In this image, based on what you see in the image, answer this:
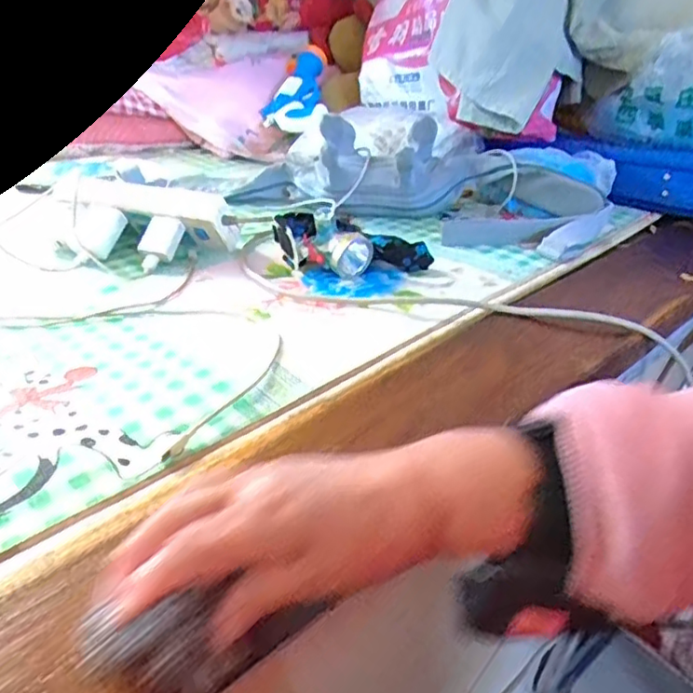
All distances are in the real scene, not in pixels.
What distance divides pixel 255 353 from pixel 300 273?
7.52 inches

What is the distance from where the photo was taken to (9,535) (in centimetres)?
35.9

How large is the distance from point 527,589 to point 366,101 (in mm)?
994

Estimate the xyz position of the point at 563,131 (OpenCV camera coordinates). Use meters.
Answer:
(0.351, -0.348, 1.021)

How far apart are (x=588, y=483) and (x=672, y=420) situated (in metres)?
0.05

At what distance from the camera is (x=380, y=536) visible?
286 mm

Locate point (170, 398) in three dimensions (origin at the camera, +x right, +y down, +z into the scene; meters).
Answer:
(-0.132, 0.039, 0.476)

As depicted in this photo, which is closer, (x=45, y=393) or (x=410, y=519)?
(x=410, y=519)

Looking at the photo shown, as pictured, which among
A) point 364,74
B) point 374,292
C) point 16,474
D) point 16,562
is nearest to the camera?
point 16,562

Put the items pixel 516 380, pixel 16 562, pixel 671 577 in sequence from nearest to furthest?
pixel 671 577, pixel 16 562, pixel 516 380

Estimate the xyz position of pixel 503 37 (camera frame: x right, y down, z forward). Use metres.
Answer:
(0.234, -0.461, 0.941)

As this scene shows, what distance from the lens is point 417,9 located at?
3.366ft

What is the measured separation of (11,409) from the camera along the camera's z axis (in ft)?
1.53

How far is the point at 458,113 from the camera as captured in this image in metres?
0.99

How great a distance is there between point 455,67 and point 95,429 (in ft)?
2.62

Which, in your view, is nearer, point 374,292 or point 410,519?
point 410,519

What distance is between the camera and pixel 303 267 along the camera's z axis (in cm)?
71.2

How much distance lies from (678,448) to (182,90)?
3.855 feet

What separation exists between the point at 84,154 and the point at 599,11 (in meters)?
0.91

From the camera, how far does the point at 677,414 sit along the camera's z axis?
29.0 cm

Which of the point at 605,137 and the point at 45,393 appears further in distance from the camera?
the point at 605,137

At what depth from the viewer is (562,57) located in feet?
3.20

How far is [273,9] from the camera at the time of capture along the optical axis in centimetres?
124.0
